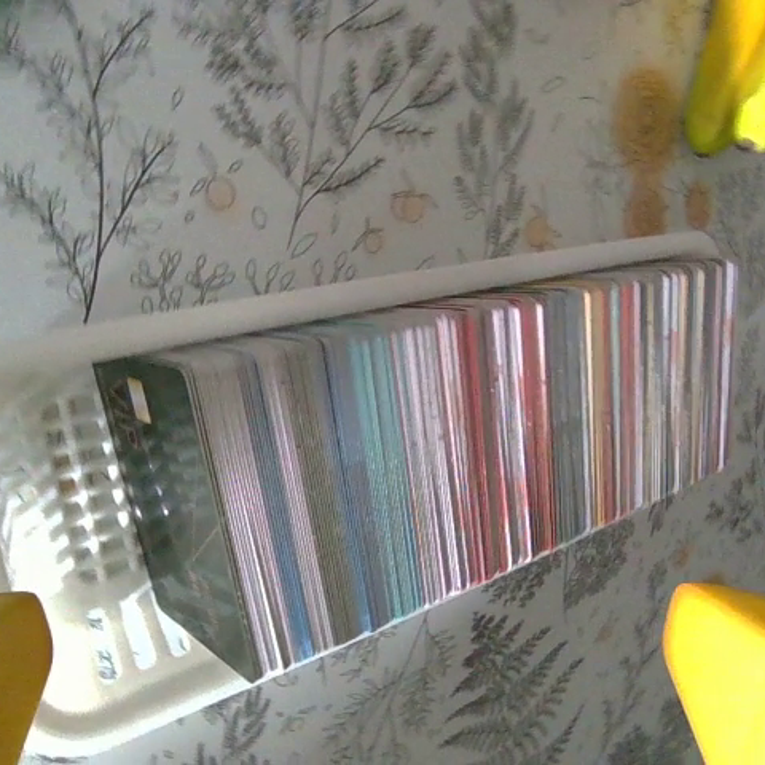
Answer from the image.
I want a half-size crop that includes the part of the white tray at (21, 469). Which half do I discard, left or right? Right.
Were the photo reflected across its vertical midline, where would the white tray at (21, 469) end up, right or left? Right.
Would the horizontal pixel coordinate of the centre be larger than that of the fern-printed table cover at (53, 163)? Yes.
